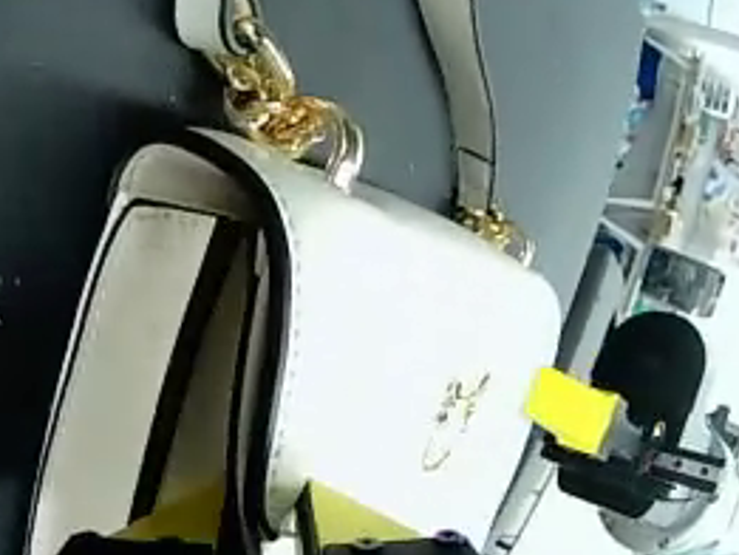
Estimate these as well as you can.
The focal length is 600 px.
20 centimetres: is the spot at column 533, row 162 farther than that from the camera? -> yep
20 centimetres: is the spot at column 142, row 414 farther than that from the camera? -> nope
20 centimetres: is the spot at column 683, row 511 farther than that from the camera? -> yep
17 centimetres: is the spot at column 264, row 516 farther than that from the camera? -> nope
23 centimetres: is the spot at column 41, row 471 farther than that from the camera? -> nope
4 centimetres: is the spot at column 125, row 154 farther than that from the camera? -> yep
